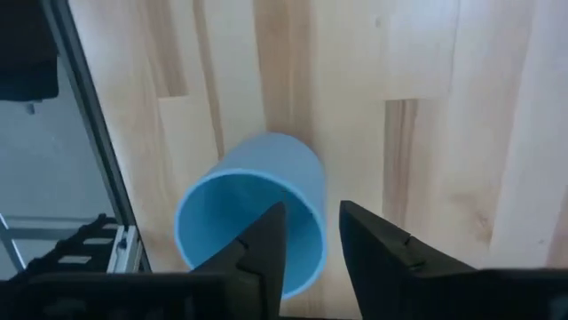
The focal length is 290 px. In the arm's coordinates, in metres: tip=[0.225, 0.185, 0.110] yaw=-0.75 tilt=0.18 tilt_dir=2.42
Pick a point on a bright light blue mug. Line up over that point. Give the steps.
Bright light blue mug: pixel (269, 172)
Where the gripper would land: (328, 129)
Error right in the picture ~ -0.024 m
Error up in the picture ~ 0.002 m
Picture right, in the arm's axes = (cos(yaw), sin(yaw)) = (cos(-0.75), sin(-0.75)) = (0.732, -0.682)
Picture up, in the arm's axes = (-sin(yaw), cos(yaw)) = (0.682, 0.732)
Move = error right * picture right + error up * picture up = -0.024 * (0.732, -0.682) + 0.002 * (0.682, 0.732) = (-0.016, 0.018) m
Target = tip + move = (0.225, 0.185) + (-0.016, 0.018) = (0.209, 0.203) m
Length of the move = sqrt((-0.016)**2 + 0.018**2) = 0.024 m
Lined up to begin with (within 0.02 m)? 0.024 >= 0.02, so no
